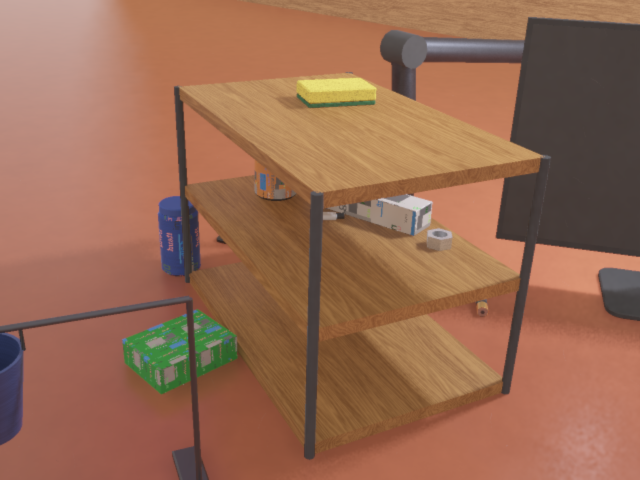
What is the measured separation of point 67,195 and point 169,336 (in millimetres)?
692

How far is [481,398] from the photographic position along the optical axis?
956 millimetres

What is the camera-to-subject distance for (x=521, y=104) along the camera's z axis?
1135mm

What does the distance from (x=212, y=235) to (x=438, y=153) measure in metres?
0.668

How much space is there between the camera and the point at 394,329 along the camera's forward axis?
107.4 cm

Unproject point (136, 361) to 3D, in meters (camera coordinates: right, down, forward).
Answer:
(-0.249, 0.165, 0.974)

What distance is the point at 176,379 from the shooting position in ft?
3.132

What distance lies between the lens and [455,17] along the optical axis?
3.552 metres

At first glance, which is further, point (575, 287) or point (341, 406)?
point (575, 287)

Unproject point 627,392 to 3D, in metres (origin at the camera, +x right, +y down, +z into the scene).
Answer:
(0.420, 0.208, 0.980)

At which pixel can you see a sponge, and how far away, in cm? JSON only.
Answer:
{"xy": [335, 92], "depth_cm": 99.4}

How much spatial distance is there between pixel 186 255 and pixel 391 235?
380mm

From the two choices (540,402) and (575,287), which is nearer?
(540,402)

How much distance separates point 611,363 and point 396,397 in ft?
1.131

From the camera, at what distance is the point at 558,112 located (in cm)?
112.6

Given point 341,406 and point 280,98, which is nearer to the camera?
point 341,406

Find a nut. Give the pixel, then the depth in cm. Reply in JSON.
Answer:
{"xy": [439, 239], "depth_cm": 95.2}

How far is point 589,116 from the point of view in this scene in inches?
43.98

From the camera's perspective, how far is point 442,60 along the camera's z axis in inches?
53.85
